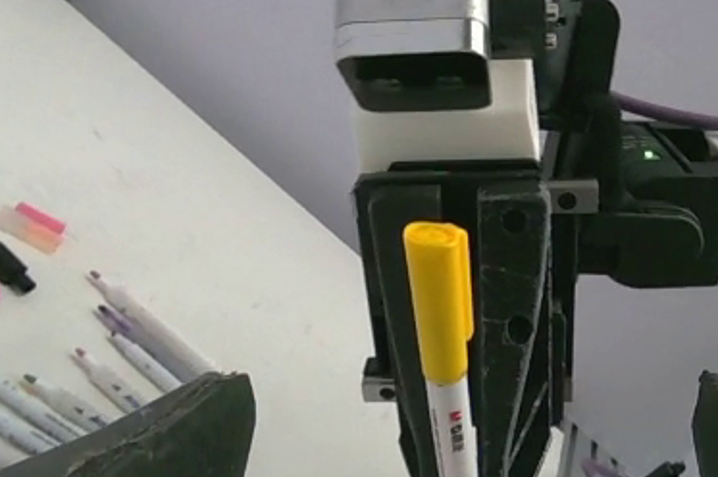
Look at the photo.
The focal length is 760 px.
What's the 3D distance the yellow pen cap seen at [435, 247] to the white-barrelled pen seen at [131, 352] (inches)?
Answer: Around 14.1 in.
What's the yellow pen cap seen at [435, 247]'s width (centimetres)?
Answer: roughly 1.2 cm
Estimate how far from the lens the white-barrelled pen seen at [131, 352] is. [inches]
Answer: It's roughly 17.9 in from the lens.
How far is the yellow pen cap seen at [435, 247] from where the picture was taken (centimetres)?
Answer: Roughly 15.7 cm from the viewpoint.
